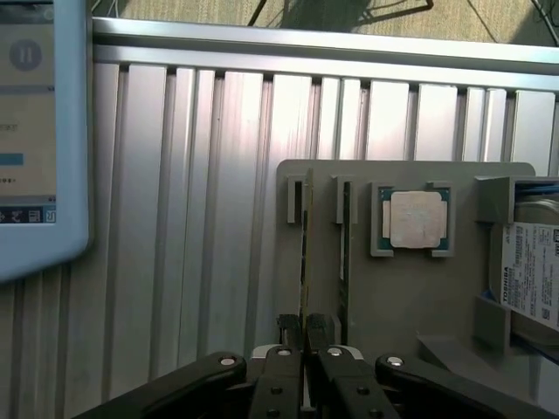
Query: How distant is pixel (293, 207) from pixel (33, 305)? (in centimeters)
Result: Just about 23.7 centimeters.
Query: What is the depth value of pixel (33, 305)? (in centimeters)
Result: It's about 28.9 centimeters away.
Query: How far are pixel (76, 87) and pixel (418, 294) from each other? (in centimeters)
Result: Somewhere around 30.7 centimeters.
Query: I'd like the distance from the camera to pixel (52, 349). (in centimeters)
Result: I'd estimate 29.0 centimeters.
